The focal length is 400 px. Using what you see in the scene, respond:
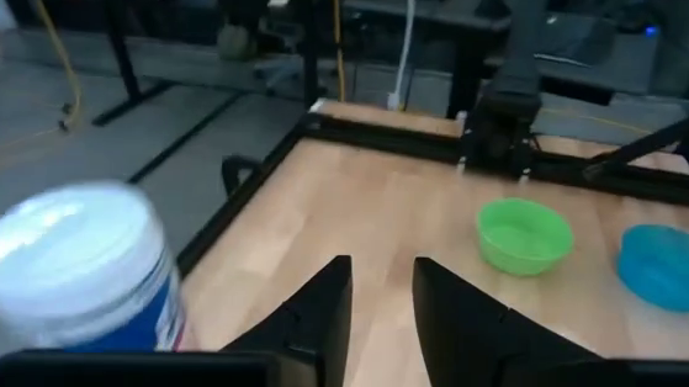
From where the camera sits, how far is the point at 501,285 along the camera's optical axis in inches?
19.71

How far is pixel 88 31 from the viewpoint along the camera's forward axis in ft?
13.097

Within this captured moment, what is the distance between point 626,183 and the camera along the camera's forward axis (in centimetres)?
65.8

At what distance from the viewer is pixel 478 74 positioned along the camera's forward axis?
3.434 feet

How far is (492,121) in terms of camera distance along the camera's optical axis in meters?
0.672

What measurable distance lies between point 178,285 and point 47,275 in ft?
0.332

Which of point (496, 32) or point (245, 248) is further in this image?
point (496, 32)

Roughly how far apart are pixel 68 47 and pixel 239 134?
2.601 meters

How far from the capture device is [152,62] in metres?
3.563

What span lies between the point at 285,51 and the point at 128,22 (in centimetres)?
160.4

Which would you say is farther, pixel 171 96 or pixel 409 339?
pixel 171 96

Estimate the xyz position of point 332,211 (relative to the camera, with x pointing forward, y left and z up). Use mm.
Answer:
(614, 19, -28)

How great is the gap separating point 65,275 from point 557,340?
26.6 centimetres

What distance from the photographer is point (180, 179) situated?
215.9 cm

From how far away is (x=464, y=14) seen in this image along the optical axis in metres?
1.034

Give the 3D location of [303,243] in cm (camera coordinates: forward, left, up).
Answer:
(55.7, 5.7, -7.0)

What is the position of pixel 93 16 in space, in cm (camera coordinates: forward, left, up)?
(379.0, 239.1, 167.9)

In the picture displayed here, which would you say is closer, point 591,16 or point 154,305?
point 154,305

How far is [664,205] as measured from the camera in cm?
63.6

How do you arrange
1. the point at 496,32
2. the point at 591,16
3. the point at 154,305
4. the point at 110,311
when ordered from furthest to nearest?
the point at 591,16 → the point at 496,32 → the point at 154,305 → the point at 110,311

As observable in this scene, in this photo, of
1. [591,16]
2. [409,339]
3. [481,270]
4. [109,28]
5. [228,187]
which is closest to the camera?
[409,339]

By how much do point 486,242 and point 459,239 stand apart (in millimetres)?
52

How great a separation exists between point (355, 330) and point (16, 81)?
3.904m
